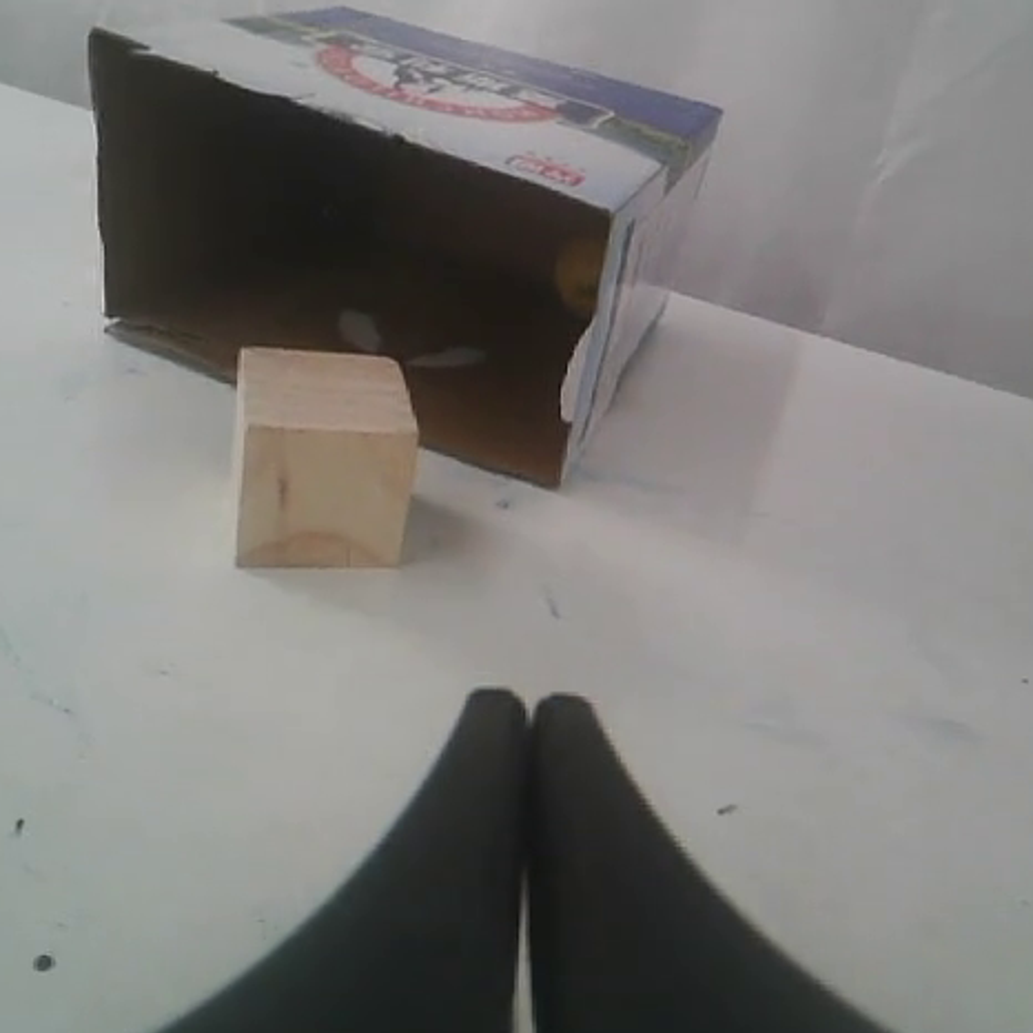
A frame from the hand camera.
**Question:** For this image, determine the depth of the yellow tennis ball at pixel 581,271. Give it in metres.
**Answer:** Its depth is about 0.429m.

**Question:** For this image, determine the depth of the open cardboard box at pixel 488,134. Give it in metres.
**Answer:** Its depth is about 0.462m.

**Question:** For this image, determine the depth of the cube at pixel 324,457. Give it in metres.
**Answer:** Its depth is about 0.380m.

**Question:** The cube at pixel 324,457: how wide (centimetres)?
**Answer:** Approximately 6.2cm.

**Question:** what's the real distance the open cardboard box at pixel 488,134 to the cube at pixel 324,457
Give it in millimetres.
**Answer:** Somewhere around 170mm.

